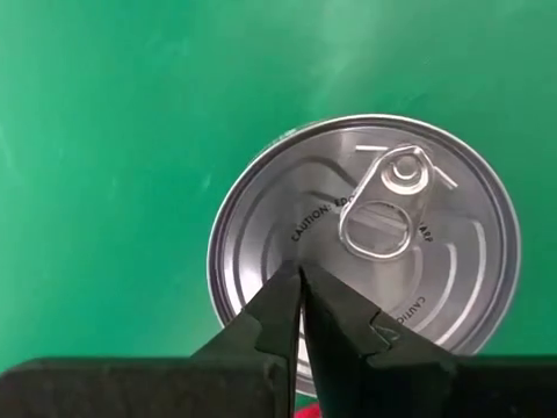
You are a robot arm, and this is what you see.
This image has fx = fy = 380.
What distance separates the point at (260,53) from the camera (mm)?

117

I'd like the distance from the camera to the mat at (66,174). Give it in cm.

12.7

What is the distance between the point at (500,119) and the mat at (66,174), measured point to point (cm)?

14.6

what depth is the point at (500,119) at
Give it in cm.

12.3

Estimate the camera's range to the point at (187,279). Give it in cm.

13.8

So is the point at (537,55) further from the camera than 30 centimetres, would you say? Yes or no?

no

